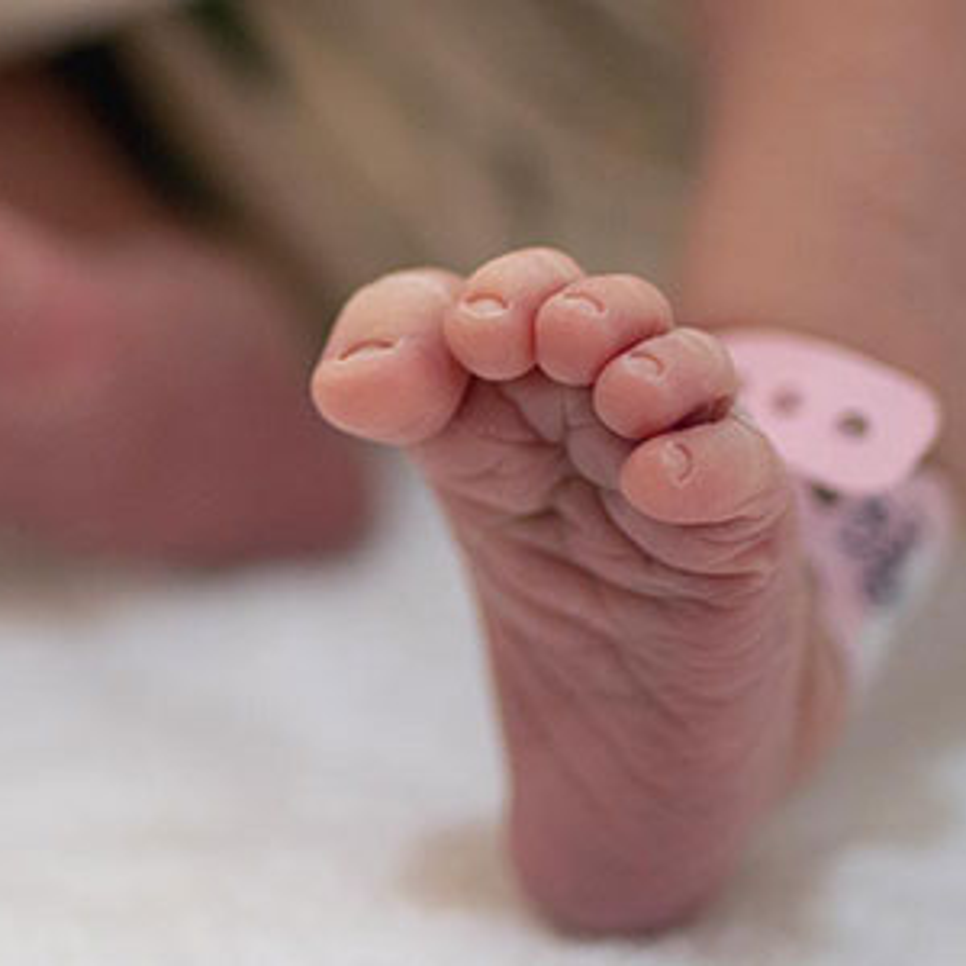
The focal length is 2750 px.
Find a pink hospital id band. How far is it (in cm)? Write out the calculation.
Location: (854, 478)
Edge pixels: (806, 339), (871, 681)
Size in the image = sqrt((871 - 806)^2 + (681 - 339)^2) = 348 px
True size ≈ 3.8 cm
Distance = focal length * true size / size in the image = 2750 * 3.8 / 348 = 30.0 cm
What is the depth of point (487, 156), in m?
0.399
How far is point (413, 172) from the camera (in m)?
0.408
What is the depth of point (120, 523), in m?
0.381
